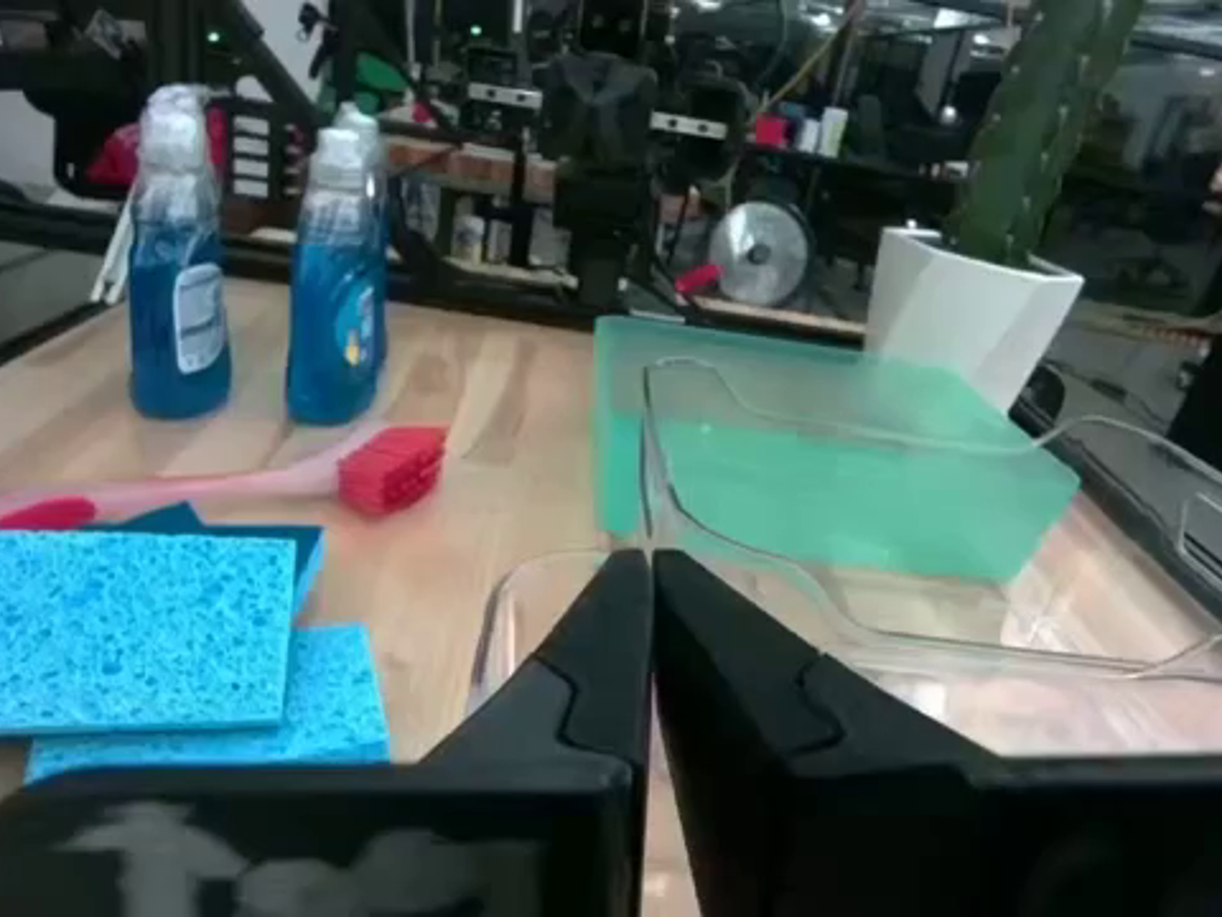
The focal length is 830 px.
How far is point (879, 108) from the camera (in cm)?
359.3
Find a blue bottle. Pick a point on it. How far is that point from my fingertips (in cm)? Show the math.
Where the fingertips would meet: at (670, 601), depth ≈ 10.9 cm
Blue bottle: at (176, 284), depth ≈ 44.0 cm
Ahead = object depth - fingertip depth = 44.0 - 10.9 = 33.1 cm
Right of the fingertips ≈ -23.2 cm
Down from the fingertips ≈ -11.3 cm
Straight-line distance = √(ahead² + right² + down²) = √(33.1² + (-23.2)² + (-11.3)²) = 42.0 cm
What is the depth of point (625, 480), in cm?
44.7
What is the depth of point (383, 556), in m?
0.39
